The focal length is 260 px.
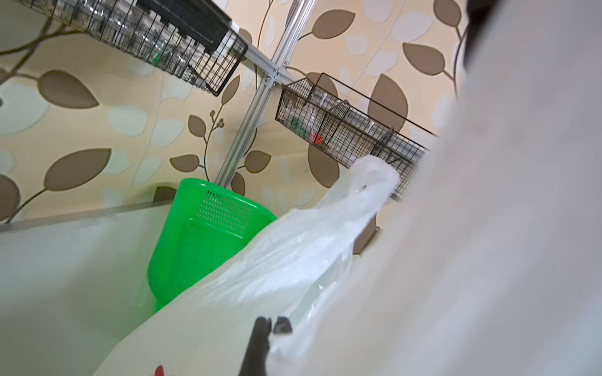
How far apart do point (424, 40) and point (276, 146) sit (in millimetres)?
450

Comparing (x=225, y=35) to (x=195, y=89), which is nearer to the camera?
(x=225, y=35)

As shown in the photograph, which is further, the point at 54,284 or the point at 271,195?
the point at 271,195

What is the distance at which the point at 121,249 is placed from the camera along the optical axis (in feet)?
1.43

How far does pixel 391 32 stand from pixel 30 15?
695 mm

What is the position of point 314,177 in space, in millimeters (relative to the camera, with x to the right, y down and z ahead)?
(35, -30, 758)

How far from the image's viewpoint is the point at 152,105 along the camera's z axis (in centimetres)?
48.4

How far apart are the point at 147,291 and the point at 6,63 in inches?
13.72

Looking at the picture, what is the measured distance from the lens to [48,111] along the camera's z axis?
0.34 metres

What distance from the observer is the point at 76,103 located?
0.36 m

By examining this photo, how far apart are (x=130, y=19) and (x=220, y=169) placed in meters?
0.59

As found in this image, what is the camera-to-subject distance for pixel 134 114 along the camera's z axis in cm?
45.9

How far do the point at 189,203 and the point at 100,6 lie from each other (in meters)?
0.42

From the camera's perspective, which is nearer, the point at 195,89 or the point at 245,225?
the point at 195,89

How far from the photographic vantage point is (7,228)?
1.156 feet

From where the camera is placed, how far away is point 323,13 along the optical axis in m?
0.71

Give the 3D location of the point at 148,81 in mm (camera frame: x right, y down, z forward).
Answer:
(-287, -187, 450)

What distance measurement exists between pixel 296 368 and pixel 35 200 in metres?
0.54

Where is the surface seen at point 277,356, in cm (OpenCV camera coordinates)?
(-0.7, 4.5, 7.4)

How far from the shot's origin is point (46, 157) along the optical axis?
367 millimetres

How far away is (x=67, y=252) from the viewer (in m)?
0.37

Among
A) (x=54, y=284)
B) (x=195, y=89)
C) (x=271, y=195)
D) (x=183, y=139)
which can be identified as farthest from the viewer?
(x=271, y=195)

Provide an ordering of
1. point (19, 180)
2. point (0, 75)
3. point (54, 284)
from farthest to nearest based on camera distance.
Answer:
point (19, 180)
point (54, 284)
point (0, 75)
